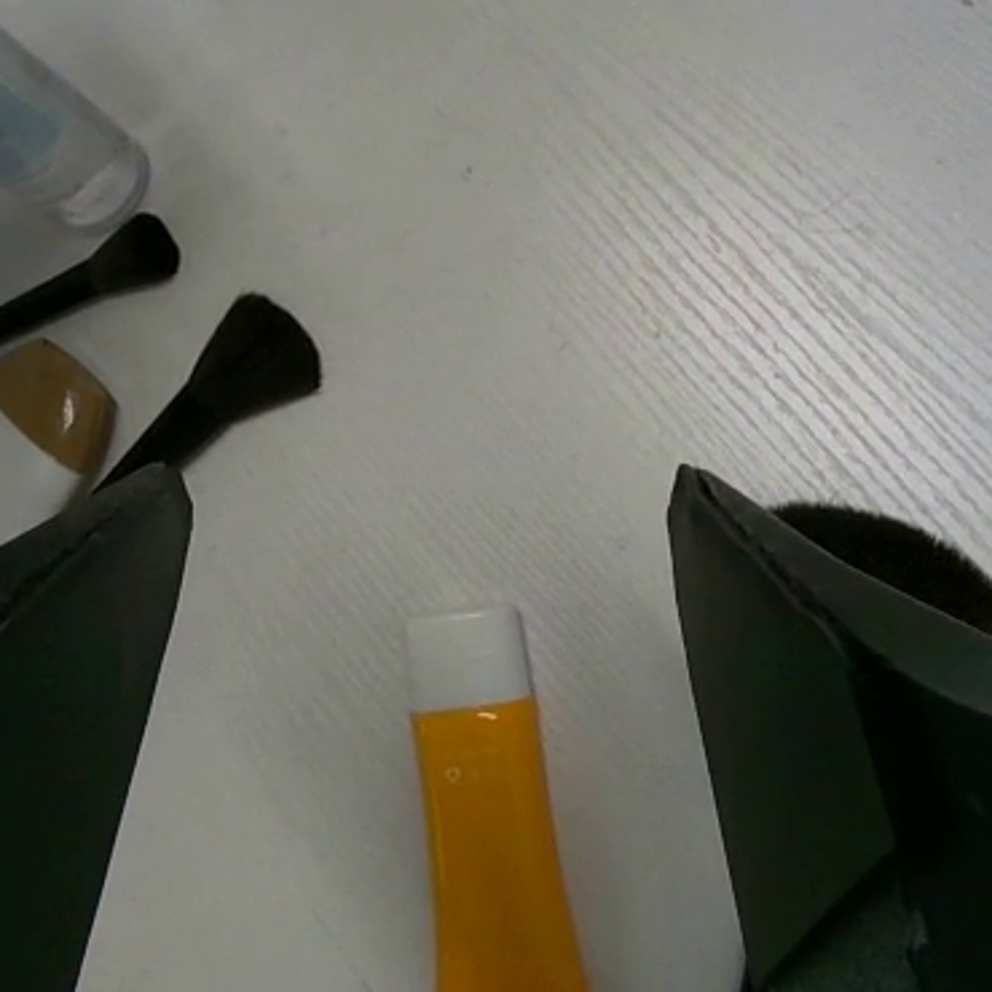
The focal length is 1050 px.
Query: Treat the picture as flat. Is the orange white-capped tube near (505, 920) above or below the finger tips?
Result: below
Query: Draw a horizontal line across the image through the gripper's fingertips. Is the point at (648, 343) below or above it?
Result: above
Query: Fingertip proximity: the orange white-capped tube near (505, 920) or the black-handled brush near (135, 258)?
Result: orange white-capped tube
